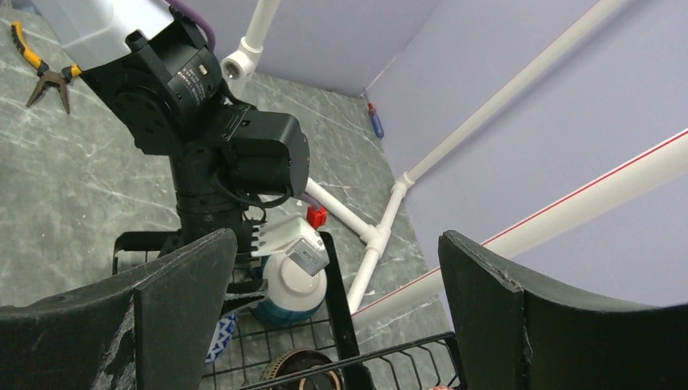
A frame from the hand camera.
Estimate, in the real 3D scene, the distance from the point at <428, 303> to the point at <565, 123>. 0.401 metres.
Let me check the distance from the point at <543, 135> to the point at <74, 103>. 0.731 metres.
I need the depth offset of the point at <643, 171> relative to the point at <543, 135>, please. -0.350 metres.
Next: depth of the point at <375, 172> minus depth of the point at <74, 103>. 0.303 metres.
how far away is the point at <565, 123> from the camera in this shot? 0.561 metres.
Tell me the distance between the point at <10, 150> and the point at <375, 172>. 0.611 metres.
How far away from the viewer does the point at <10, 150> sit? 0.433 metres.
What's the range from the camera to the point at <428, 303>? 0.692 metres.
